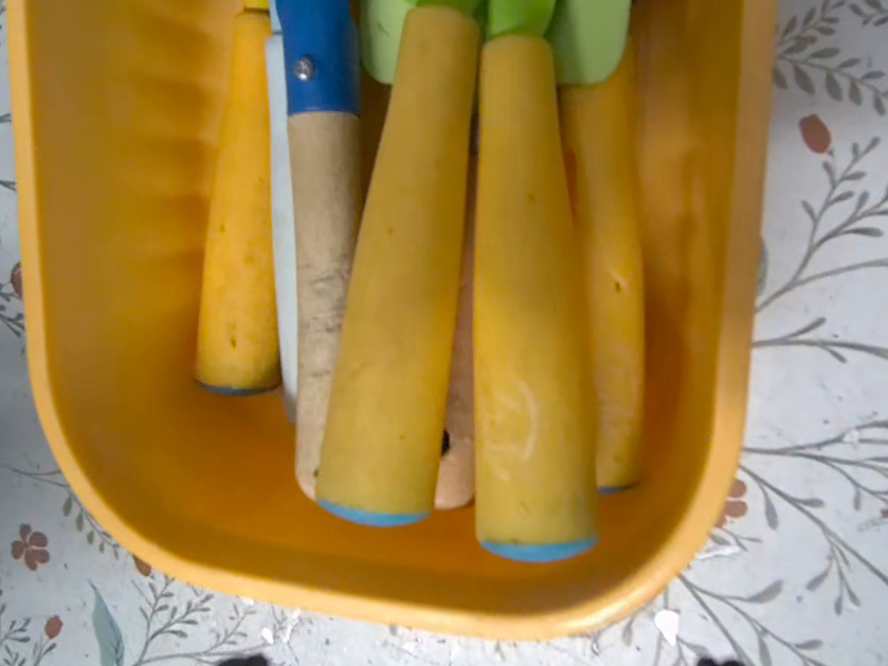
Compute the norm of the vector from the storage box at pixel (175, 460) to the wooden handle at pixel (535, 385).
(A) 0.110 meters
(B) 0.281 meters
(C) 0.175 meters
(D) 0.450 meters
A
wondering how long the wooden handle at pixel (535, 385) is
(A) 0.103 meters
(B) 0.059 meters
(C) 0.034 meters
A
What's the camera depth reading for the wooden handle at pixel (535, 385)?
(A) 0.055 meters
(B) 0.088 meters
(C) 0.143 meters
(D) 0.232 meters
C
Estimate how far from the lens the storage box is.
(A) 0.135 meters
(B) 0.065 meters
(C) 0.194 meters
(D) 0.094 meters
C
